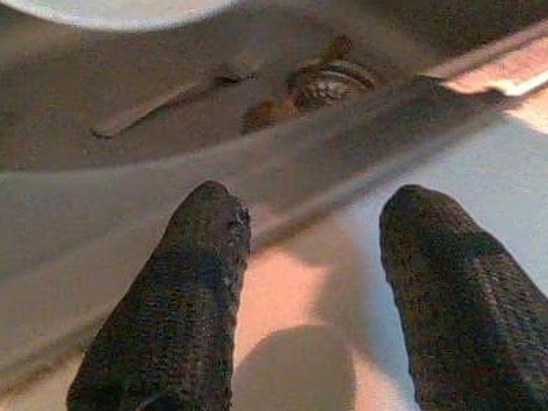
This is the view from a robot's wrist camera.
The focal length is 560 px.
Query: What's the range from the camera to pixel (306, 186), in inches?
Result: 5.4
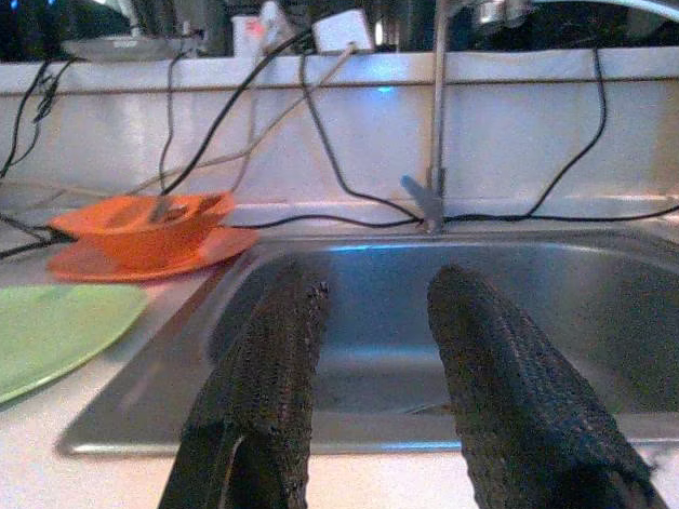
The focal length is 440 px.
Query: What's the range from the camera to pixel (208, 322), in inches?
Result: 14.5
